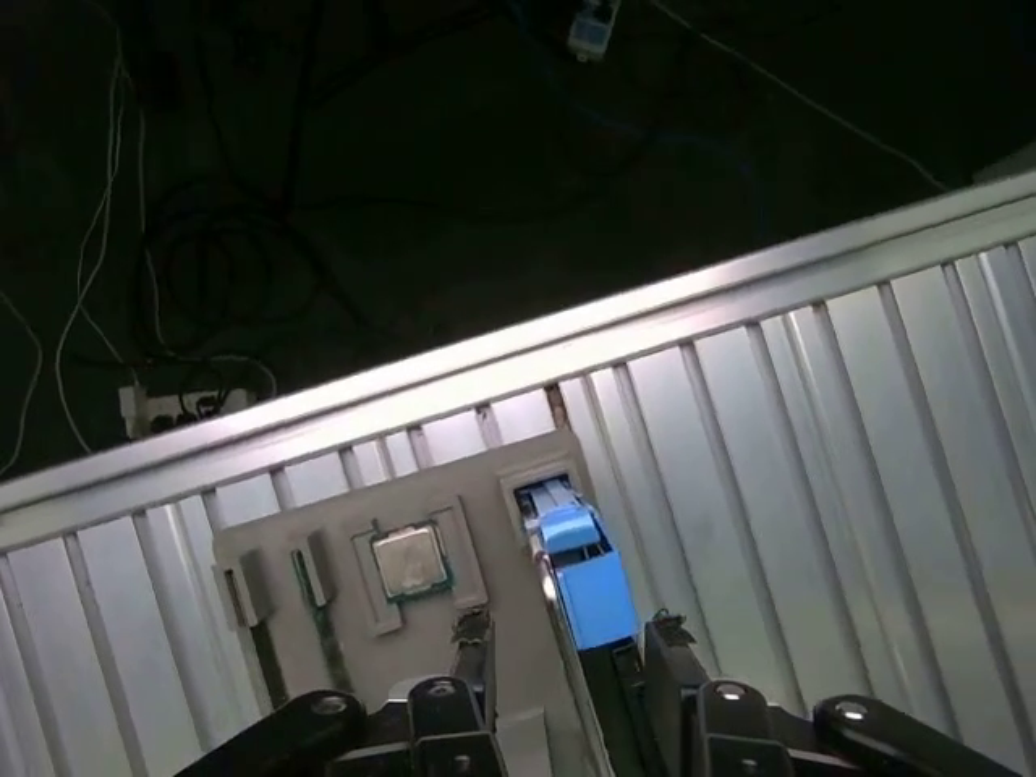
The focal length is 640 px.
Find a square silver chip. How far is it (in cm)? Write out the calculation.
Position in the image: (408, 554)
Endpoints: (401, 530), (420, 594)
Size in the image = √((420 - 401)² + (594 - 530)²) = 67 px
Physical size ≈ 3.5 cm
Distance from the camera = focal length × physical size / size in the image = 640 × 3.5 / 67 = 33.4 cm
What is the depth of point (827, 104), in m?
1.21
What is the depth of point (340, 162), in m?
1.17
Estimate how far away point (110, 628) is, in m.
0.34
